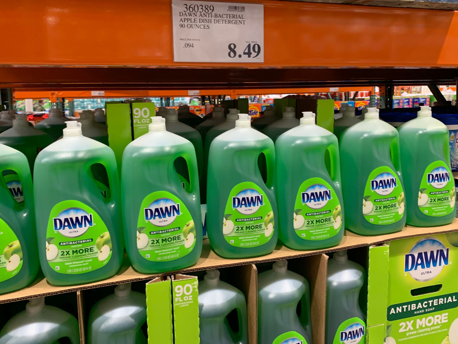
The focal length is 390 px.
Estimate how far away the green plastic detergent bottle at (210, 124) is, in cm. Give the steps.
Edge pixels: (199, 132), (224, 109)
Physical size ≈ 13.7 cm
Apparent size = √((224 - 199)² + (132 - 109)²) = 34 px
Distance from the camera = focal length · physical size / apparent size = 390 · 13.7 / 34 = 157.1 cm
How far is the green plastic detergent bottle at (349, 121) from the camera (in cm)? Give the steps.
Edge pixels: (333, 131), (355, 112)
Physical size ≈ 11.4 cm
Apparent size = √((355 - 333)² + (131 - 112)²) = 29 px
Distance from the camera = focal length · physical size / apparent size = 390 · 11.4 / 29 = 153.3 cm
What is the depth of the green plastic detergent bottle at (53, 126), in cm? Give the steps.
Edge pixels: (59, 109), (40, 129)
Physical size ≈ 12.0 cm
Apparent size = √((59 - 40)² + (129 - 109)²) = 28 px
Distance from the camera = focal length · physical size / apparent size = 390 · 12.0 / 28 = 167.1 cm
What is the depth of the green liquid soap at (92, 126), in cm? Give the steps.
Edge pixels: (79, 115), (108, 144)
Physical size ≈ 13.9 cm
Apparent size = √((108 - 79)² + (144 - 115)²) = 41 px
Distance from the camera = focal length · physical size / apparent size = 390 · 13.9 / 41 = 132.2 cm
